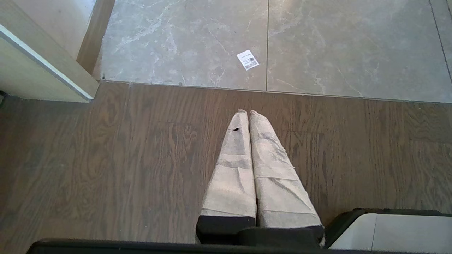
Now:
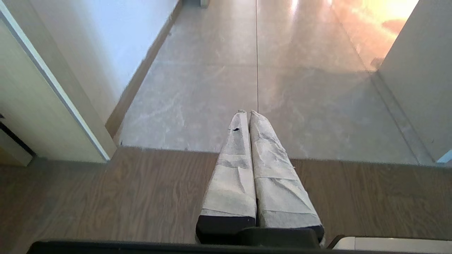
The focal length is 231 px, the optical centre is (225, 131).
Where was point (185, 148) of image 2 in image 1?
[180, 82]
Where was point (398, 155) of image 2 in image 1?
[434, 91]
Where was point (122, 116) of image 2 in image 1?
[99, 41]
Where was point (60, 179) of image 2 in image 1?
[42, 122]
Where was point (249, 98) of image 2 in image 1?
[257, 13]
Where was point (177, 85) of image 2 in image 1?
out of view
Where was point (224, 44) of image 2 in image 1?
out of view
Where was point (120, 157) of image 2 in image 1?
[104, 94]
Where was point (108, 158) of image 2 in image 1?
[91, 96]
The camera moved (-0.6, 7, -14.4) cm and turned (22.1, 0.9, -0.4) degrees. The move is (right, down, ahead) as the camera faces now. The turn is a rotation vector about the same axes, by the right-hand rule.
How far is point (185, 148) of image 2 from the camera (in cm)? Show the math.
Match in image 1: (180, 82)
Lens distortion: small
Corrected for the turn = (180, 82) rotated by (-22.1, -0.9, 0.4) degrees = (177, 172)
Shift in y = 172 - 148 = 24 px
Pixels from centre = 172 - 131 = 41 px
Depth = (focal length * move down - pixels from centre * move ahead) / shift = (231 * 7 - 41 * (-14.4)) / 24 = (1617 - (-590.4)) / 24 = 2207.4 / 24 = 92.0 cm
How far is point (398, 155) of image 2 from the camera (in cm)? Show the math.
Match in image 1: (434, 91)
Lens distortion: small
Corrected for the turn = (434, 91) rotated by (-22.1, -0.9, 0.4) degrees = (429, 183)
Shift in x = 429 - 398 = 31 px
Pixels from centre = 429 - 225 = 204 px
Depth = (focal length * move right - pixels from centre * move ahead) / shift = (231 * (-0.6) - 204 * (-14.4)) / 31 = (-138.6 - (-2937.6)) / 31 = 2799 / 31 = 90.3 cm
